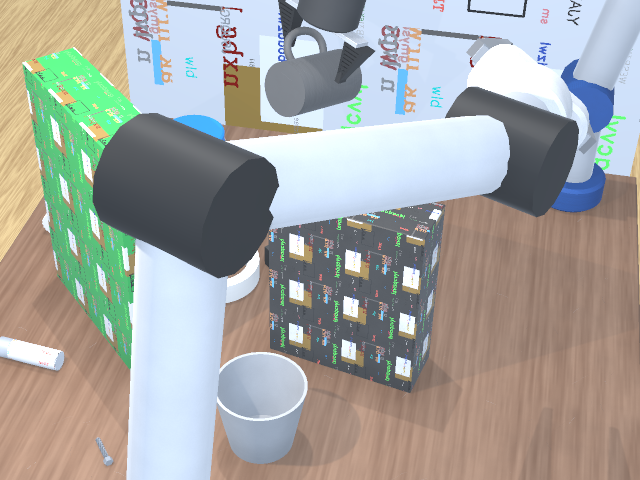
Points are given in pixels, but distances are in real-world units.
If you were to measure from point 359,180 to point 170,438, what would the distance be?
0.182 metres

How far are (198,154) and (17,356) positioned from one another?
27.23 inches

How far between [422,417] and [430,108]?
621 millimetres

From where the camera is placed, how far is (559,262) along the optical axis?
4.441ft

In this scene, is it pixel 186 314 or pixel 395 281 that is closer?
pixel 186 314

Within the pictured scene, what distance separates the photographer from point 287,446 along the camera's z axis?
110.7 centimetres

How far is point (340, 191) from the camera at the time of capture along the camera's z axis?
63.8 centimetres

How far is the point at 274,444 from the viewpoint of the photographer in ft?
3.564

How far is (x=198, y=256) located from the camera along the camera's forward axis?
1.875 ft

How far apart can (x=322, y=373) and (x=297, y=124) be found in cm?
60.3

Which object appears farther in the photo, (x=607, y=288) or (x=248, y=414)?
(x=607, y=288)

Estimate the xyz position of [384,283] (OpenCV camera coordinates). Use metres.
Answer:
(0.062, 0.042, 1.108)

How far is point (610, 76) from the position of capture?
1.323m

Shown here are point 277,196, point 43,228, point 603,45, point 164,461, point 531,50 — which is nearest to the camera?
point 277,196

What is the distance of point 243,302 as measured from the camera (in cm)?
128.9

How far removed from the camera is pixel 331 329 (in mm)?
1175

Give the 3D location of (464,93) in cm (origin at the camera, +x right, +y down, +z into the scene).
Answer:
(9.4, -9.6, 74.9)
